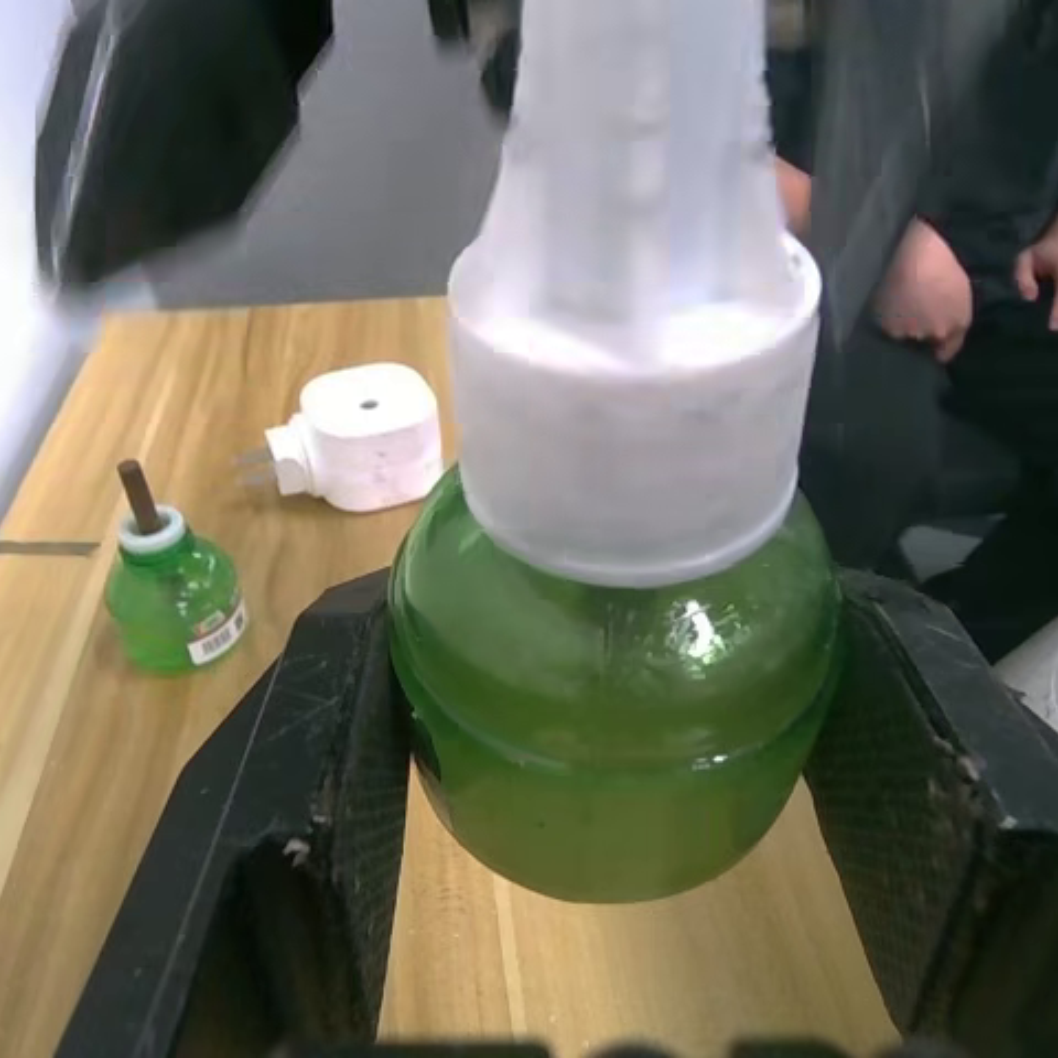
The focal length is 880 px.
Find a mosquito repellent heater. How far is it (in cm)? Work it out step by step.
Pixel: (364, 437)
Opposite edges: (274, 457), (438, 424)
Apparent span = sqrt((438 - 274)^2 + (457 - 424)^2) = 167 px
Physical span ≈ 7.1 cm
Depth = focal length * physical span / apparent span = 880 * 7.1 / 167 = 37.4 cm
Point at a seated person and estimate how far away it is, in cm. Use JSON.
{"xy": [1023, 267], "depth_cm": 92.8}
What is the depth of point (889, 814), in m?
0.07
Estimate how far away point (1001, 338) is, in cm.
91.0
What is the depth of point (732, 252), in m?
0.06
